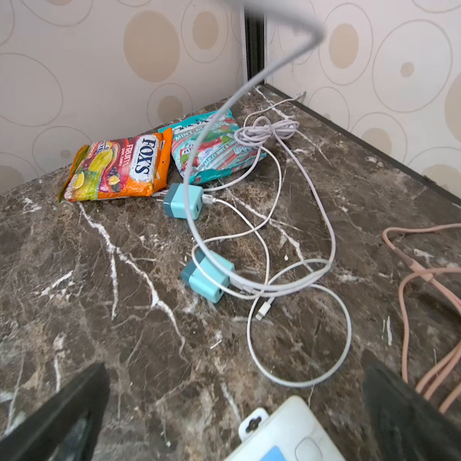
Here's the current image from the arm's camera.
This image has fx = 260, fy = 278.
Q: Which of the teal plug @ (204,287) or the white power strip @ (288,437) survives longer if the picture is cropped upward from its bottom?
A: The teal plug.
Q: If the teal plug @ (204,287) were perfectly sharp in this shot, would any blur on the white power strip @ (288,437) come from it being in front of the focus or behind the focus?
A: In front of the focus.
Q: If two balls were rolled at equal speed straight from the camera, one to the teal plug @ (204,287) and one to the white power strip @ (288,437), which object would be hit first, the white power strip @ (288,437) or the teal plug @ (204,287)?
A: The white power strip.
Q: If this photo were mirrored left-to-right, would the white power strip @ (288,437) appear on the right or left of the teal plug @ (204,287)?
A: Left.
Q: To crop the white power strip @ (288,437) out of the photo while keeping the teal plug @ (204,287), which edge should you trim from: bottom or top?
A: Bottom.
